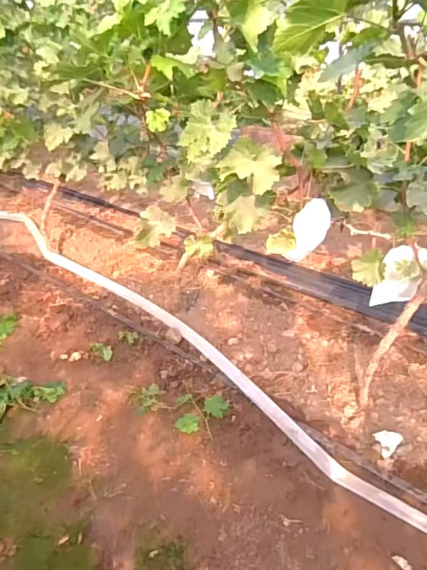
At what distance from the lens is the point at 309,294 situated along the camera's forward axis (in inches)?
106.32

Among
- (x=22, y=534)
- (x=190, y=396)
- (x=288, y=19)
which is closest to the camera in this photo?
(x=288, y=19)

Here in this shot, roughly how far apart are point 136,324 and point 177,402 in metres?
0.603

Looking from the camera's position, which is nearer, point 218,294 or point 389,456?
point 389,456

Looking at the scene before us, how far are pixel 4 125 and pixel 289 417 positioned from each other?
2164 millimetres

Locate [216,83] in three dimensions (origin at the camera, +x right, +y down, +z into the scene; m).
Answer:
(0.009, -0.638, 1.428)

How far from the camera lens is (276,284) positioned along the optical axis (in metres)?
2.798

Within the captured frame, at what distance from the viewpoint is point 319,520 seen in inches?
61.35

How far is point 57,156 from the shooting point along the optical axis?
270.3 centimetres

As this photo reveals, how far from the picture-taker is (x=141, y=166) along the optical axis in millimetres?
2373

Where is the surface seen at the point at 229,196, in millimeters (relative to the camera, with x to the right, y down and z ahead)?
(56, -316, 1613)

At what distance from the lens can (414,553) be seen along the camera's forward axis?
1444 millimetres

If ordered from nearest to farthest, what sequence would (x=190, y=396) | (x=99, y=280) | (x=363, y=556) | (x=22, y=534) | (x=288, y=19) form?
(x=288, y=19), (x=363, y=556), (x=22, y=534), (x=190, y=396), (x=99, y=280)

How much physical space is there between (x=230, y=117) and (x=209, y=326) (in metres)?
1.332

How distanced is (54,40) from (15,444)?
5.275ft

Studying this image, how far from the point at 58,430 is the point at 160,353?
1.899 ft

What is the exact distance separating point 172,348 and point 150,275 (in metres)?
0.738

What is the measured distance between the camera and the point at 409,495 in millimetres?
1611

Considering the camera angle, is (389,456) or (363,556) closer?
(363,556)

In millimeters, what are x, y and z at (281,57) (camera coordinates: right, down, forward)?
(176, -591, 1171)

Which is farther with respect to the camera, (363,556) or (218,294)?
(218,294)

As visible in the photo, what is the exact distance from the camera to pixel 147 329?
7.818 ft

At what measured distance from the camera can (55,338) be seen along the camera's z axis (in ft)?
7.886
